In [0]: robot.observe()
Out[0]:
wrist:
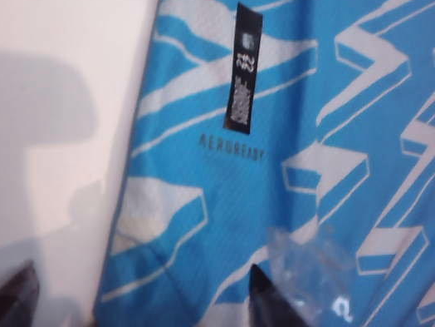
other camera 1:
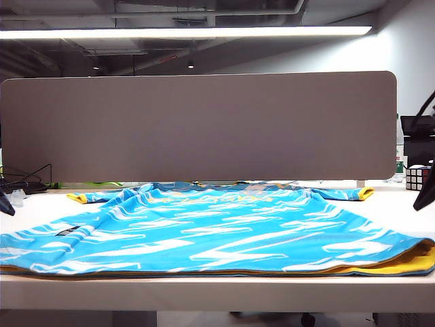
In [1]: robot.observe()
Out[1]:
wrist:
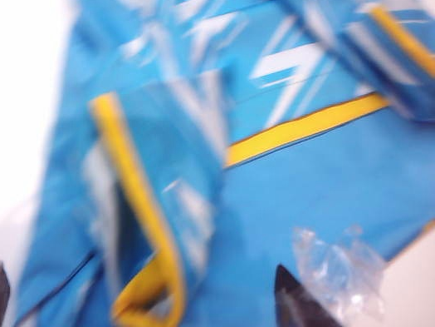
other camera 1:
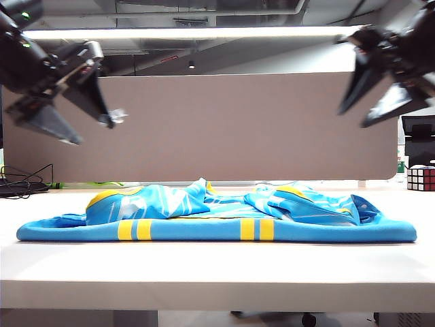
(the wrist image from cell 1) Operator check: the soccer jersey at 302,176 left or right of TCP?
right
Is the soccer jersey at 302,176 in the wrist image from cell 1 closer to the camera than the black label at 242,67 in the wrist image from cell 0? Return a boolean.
false
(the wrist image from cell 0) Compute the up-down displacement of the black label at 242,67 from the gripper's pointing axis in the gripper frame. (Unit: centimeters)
2.8 cm up
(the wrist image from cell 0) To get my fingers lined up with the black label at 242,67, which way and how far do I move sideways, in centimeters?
3.5 cm to the right
